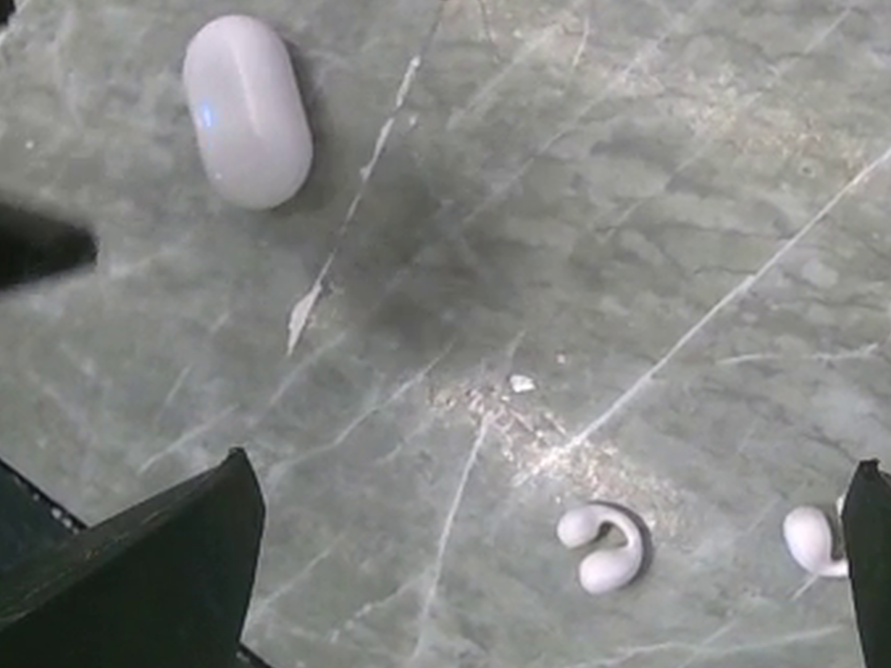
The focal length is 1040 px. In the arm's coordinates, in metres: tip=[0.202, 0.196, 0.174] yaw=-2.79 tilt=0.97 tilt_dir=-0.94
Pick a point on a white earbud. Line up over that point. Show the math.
White earbud: pixel (613, 566)
Where the gripper would land: (784, 444)
Error right in the picture ≈ -0.049 m
Error up in the picture ≈ -0.037 m
Picture right, in the arm's axes = (cos(yaw), sin(yaw)) = (cos(-2.79), sin(-2.79)) = (-0.939, -0.344)
Picture up, in the arm's axes = (-sin(yaw), cos(yaw)) = (0.344, -0.939)
Move = error right × picture right + error up × picture up = -0.049 × (-0.939, -0.344) + (-0.037) × (0.344, -0.939) = (0.033, 0.052) m
New position = tip + move = (0.202, 0.196) + (0.033, 0.052) = (0.235, 0.248) m
Distance to move = √(0.033² + 0.052²) = 0.062 m
Lined up before moving (within 0.02 m)? 0.062 ≥ 0.02, so no
